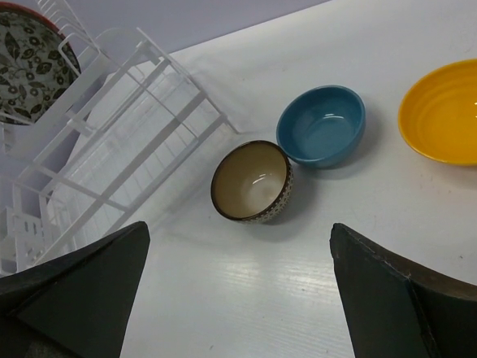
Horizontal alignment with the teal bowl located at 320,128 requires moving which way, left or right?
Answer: right
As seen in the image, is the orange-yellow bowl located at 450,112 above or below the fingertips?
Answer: above
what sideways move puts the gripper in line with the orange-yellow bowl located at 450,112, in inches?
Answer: 9.0 inches right
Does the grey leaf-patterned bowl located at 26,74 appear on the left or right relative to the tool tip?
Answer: left
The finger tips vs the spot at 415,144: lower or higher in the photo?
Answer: lower
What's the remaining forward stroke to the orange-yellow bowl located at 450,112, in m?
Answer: 0.214 metres
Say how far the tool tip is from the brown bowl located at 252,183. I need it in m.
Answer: 0.308 metres
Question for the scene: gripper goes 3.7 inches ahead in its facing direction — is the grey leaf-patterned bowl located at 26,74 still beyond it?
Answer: yes
